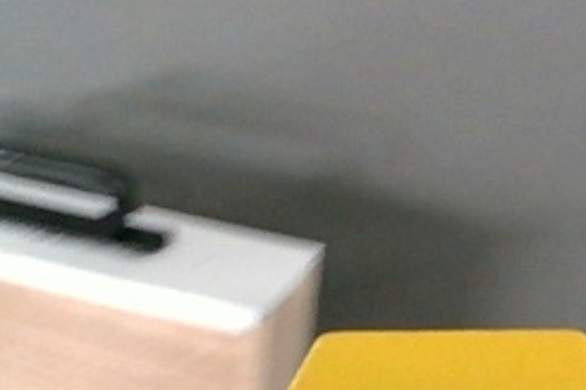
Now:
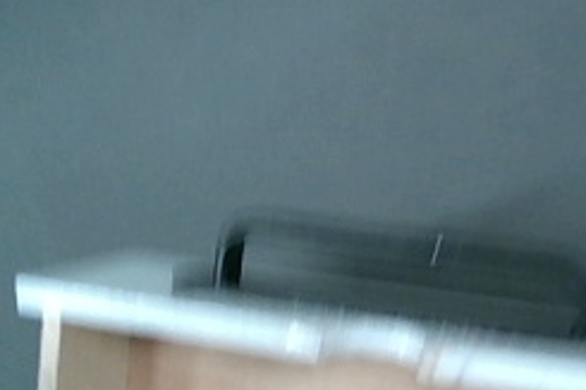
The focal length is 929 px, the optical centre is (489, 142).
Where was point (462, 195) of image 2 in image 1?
[101, 73]
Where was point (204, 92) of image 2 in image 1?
out of view
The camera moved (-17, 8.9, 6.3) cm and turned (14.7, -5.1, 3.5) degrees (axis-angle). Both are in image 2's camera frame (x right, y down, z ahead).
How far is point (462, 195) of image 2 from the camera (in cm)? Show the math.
Match in image 1: (101, 73)
Lens distortion: small
With the camera's turn undone = (101, 73) rotated by (-14.7, 5.1, -3.5) degrees = (193, 333)
Parallax in x = 193 - 462 = -269 px
Pixels from centre = 193 - 489 = -296 px
Depth = (focal length * move right - pixels from centre * move ahead) / parallax = (929 * (-17) - (-296) * 6.3) / (-269) = (-15793 - (-1864.8)) / (-269) = -13928.2 / (-269) = 51.8 cm
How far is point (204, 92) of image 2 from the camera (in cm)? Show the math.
Match in image 1: out of view, so can't triangulate
Estimated depth ≈ 54.3 cm
